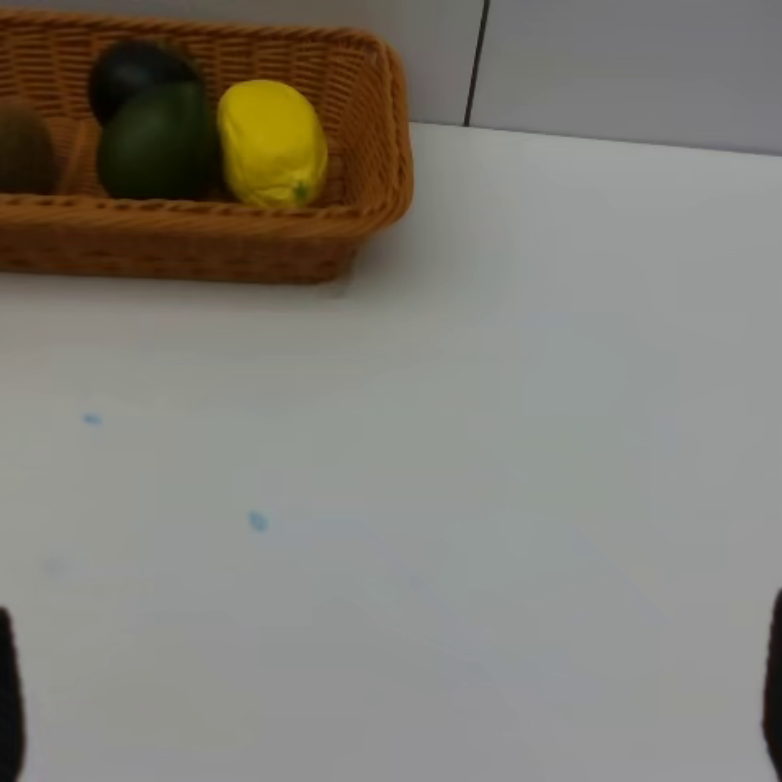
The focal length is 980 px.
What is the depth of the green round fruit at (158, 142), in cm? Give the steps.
Actual size ≈ 6.4 cm
Endpoints: (98, 147), (217, 138)
Size in pixels = √((217 - 98)² + (147 - 138)²) = 119 px
Distance from the camera = focal length × actual size / size in pixels = 980 × 6.4 / 119 = 52.7 cm
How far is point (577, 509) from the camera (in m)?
0.470
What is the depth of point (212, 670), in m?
0.401
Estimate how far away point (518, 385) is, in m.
0.525
